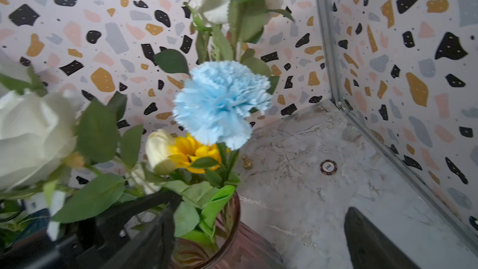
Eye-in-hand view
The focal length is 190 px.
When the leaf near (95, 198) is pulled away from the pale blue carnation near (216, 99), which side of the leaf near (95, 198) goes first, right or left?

left

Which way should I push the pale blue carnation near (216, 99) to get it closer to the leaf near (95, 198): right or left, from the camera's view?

left

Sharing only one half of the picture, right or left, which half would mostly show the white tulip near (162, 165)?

left

